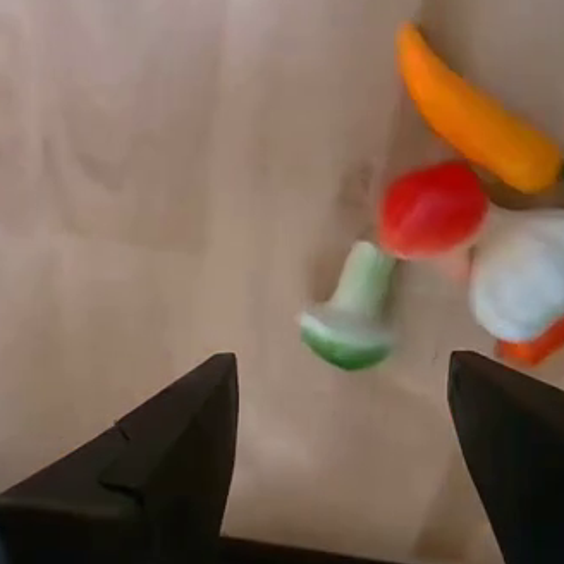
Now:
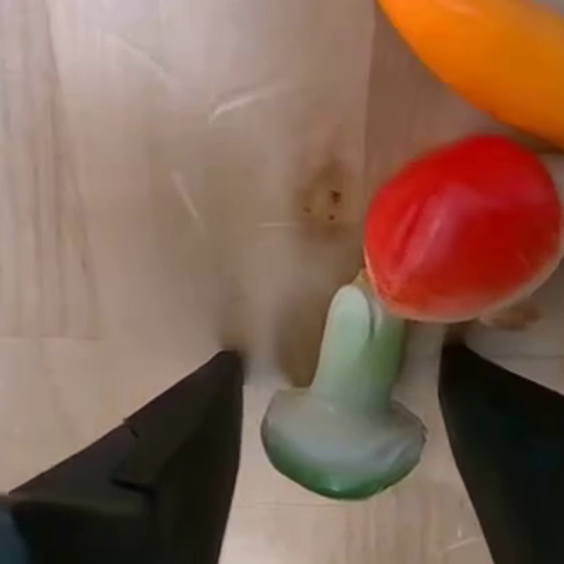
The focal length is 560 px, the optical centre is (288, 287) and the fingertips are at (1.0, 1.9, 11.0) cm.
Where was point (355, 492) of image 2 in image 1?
[352, 358]
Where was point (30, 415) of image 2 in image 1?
[142, 301]
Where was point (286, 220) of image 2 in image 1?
[333, 193]
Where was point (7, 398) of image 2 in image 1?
[132, 287]
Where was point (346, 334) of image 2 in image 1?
[359, 268]
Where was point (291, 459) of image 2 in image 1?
[318, 335]
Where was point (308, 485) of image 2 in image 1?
[325, 352]
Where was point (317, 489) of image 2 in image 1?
[330, 355]
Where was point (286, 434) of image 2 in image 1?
[313, 322]
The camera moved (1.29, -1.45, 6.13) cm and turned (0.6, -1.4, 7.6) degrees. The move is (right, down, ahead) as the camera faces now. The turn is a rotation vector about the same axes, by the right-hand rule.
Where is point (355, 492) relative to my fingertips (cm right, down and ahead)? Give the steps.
Match in image 1: (352, 358)
Lens distortion: small
Corrected for the turn = (352, 358) rotated by (-0.6, 1.4, -7.6) degrees = (375, 354)
Disparity in y = 354 - 492 = -138 px
Pixels from centre = 354 - 287 = 67 px
Depth = (focal length * move down - pixels from centre * move ahead) / disparity = (560 * (-1.45) - 67 * 6.13) / (-138) = (-812 - 410.71) / (-138) = -1222.71 / (-138) = 8.9 cm
Right of the camera = (x - centre x) * depth / focal length = (355 - 288) * 8.9 / 560 = 1.1 cm
Down from the camera = (y - centre y) * depth / focal length = (492 - 287) * 8.9 / 560 = 3.3 cm
Offset = (right, down, depth) - fingertips = (1.1, 3.3, 8.9) - (1.0, 1.9, 11.0) = (0.1, 1.4, -2.1) cm
Between the fingers? yes
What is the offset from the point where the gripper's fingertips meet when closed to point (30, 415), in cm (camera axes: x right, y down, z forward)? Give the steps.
Match in image 1: (142, 301)
Lens distortion: small
Corrected for the turn = (142, 301) rotated by (-0.6, 1.4, -7.6) degrees = (160, 325)
Disparity in x = 160 - 30 = 130 px
Pixels from centre = 160 - 288 = -128 px
Depth = (focal length * move right - pixels from centre * move ahead) / disparity = (560 * 1.29 - (-128) * 6.13) / 130 = (722.4 - (-784.64)) / 130 = 1507.04 / 130 = 11.6 cm
Right of the camera = (x - centre x) * depth / focal length = (30 - 288) * 11.6 / 560 = -5.3 cm
Down from the camera = (y - centre y) * depth / focal length = (415 - 287) * 11.6 / 560 = 2.7 cm
Offset = (right, down, depth) - fingertips = (-5.3, 2.7, 11.6) - (1.0, 1.9, 11.0) = (-6.3, 0.8, 0.6) cm
Between the fingers? no
